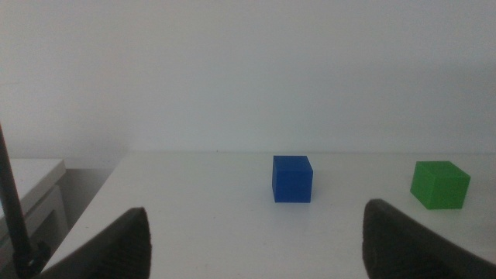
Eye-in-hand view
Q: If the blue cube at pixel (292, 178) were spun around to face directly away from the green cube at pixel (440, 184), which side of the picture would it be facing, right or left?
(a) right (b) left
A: b
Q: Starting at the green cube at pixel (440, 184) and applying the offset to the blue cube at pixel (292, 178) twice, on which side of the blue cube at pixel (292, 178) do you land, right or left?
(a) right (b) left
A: b
